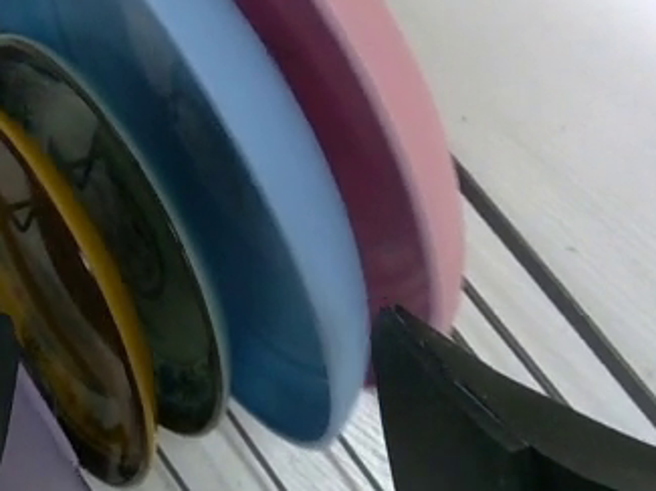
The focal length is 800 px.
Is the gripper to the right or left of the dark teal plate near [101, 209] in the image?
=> right
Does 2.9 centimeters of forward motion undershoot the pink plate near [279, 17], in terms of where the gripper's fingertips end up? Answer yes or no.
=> Yes
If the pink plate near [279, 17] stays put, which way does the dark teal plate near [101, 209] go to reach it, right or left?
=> right
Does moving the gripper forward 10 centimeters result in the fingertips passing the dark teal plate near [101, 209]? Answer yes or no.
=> Yes
